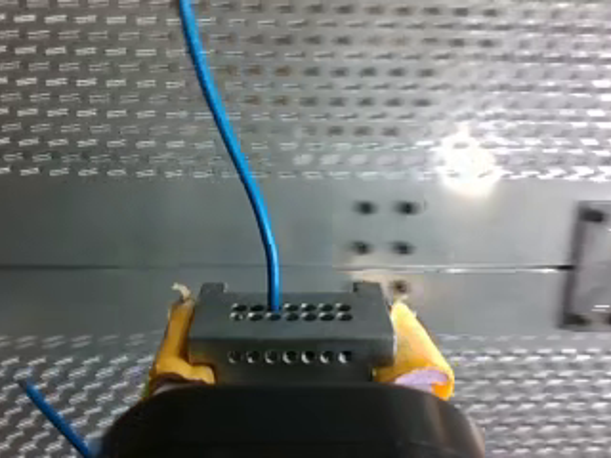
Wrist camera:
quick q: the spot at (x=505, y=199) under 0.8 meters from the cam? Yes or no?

yes

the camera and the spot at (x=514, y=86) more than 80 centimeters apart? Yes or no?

no

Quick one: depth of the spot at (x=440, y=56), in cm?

40.6

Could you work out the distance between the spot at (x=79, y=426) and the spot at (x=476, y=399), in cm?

30.9

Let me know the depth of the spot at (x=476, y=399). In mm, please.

457

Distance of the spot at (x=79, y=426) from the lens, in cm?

43.1

